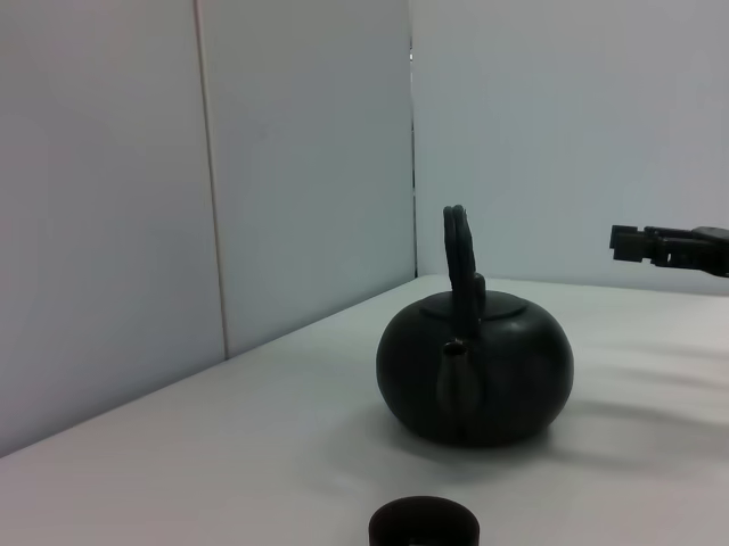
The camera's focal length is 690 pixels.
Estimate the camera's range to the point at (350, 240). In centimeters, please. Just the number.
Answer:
83.8
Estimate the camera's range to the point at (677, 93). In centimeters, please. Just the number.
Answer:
78.5
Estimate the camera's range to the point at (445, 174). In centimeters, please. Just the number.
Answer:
94.4
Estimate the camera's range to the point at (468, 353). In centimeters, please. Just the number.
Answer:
38.5
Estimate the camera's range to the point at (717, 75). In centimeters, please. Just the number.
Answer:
76.2
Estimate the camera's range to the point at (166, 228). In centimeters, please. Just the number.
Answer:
59.5
